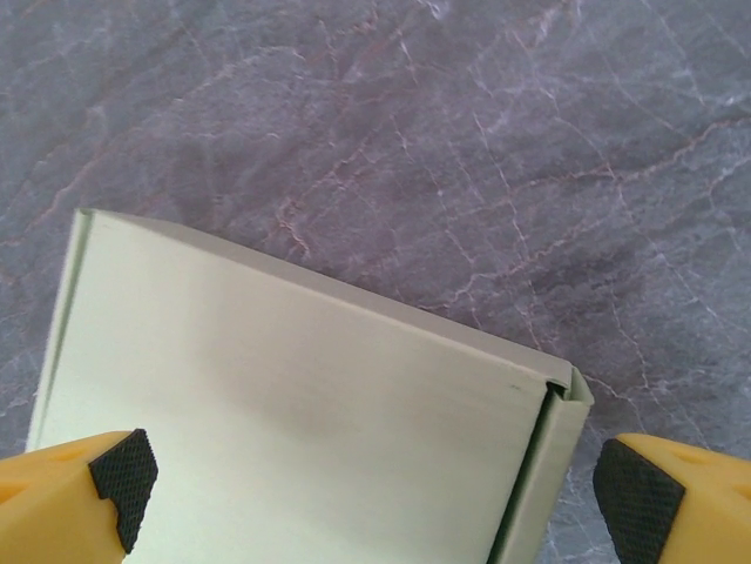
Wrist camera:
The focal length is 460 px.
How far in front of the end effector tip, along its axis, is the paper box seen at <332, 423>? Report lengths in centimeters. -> 1.8 cm
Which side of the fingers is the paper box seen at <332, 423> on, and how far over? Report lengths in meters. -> Left 0.011 m
